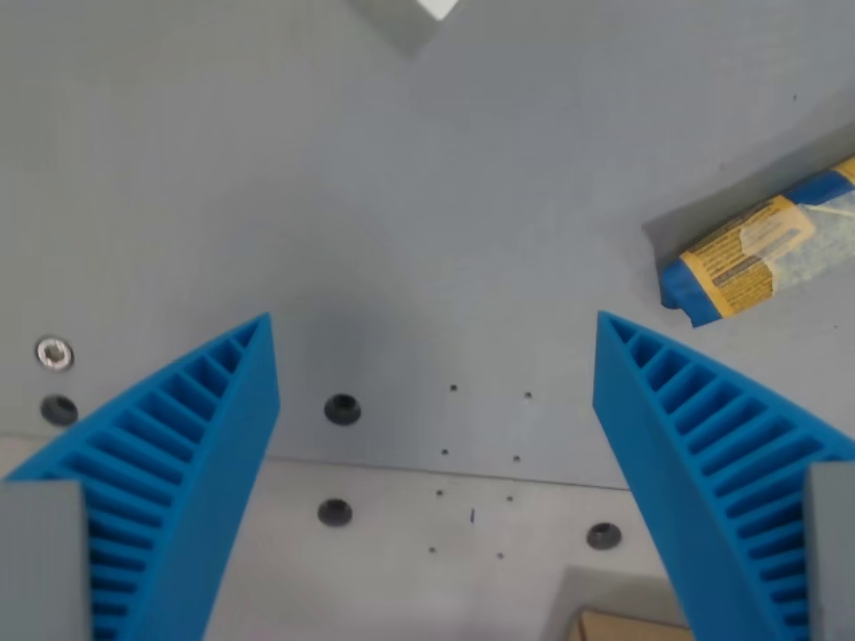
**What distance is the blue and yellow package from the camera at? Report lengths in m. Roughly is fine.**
0.33m

